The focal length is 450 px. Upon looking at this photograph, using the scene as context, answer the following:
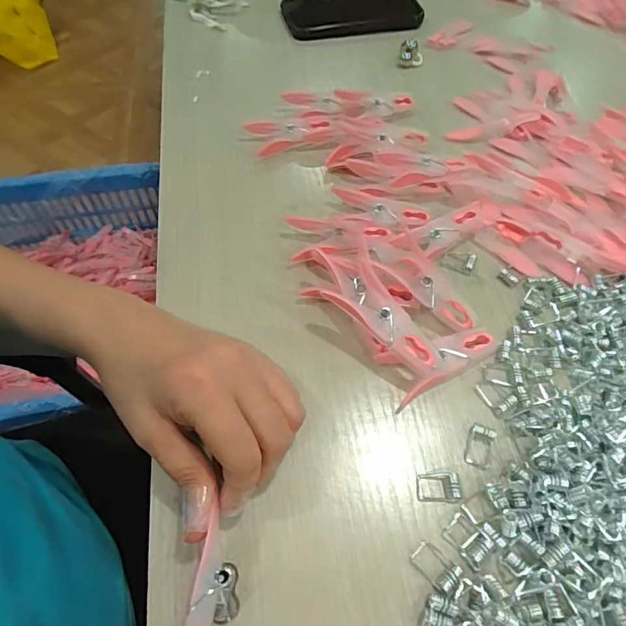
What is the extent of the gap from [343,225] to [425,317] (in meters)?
0.089

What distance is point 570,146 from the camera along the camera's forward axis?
39.5 cm

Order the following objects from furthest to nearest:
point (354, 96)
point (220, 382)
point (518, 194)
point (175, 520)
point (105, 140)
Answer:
point (105, 140)
point (354, 96)
point (518, 194)
point (175, 520)
point (220, 382)

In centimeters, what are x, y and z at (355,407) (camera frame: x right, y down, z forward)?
(2.6, 5.7, 27.4)

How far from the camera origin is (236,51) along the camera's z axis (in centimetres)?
47.1

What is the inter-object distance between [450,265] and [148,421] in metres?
0.232

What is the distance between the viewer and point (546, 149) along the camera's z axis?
39.5 centimetres

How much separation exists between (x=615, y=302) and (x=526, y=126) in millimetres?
185

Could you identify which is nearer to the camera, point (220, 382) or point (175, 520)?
point (220, 382)

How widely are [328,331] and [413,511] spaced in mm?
118

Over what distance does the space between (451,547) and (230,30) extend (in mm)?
490

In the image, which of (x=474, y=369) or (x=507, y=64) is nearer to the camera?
(x=474, y=369)

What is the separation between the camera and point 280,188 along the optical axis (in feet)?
1.187

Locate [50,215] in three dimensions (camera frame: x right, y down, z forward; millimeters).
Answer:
(-484, -181, 838)

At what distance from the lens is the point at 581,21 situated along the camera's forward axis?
1.770 ft

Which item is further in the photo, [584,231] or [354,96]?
[354,96]

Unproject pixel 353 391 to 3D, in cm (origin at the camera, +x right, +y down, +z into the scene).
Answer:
(2.5, 4.8, 28.0)

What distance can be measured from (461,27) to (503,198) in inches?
10.58

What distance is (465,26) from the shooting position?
1.653 feet

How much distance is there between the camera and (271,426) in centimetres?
22.0

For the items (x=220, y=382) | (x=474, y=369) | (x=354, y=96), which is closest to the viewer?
(x=220, y=382)

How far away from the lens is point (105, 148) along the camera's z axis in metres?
1.324

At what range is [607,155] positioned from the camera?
39.8cm
